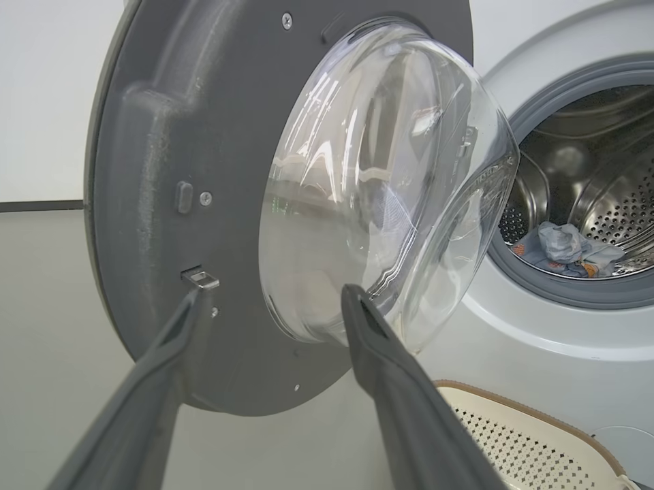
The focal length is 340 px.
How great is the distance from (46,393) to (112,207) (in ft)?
2.021

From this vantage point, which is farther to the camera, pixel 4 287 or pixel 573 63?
pixel 4 287

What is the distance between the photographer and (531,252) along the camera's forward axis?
23.16 inches

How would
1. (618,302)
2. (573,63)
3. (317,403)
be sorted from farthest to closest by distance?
1. (317,403)
2. (618,302)
3. (573,63)

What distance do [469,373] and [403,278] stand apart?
43.9cm

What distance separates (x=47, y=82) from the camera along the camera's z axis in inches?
37.65

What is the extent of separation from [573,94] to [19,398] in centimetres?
92.1

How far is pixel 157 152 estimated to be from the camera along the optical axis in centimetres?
12.2

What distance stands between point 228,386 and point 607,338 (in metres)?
0.545

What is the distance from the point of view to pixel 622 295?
482mm

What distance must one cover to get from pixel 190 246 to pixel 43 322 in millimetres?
760

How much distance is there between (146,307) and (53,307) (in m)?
0.786

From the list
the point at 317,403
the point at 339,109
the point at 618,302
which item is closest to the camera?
the point at 339,109

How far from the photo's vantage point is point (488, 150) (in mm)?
281

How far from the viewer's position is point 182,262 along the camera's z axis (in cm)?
14.5

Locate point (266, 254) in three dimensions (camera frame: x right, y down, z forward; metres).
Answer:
(-0.037, 0.006, 0.201)

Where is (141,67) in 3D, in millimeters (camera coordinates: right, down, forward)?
(-76, -73, 125)

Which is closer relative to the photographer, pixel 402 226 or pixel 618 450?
pixel 402 226

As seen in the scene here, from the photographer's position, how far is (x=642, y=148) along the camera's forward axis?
24.47 inches

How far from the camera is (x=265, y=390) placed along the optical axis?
261 millimetres

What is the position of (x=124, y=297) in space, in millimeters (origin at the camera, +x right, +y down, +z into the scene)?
(-86, 23, 133)

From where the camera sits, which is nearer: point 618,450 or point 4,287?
point 618,450

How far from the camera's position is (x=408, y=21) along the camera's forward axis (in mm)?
237
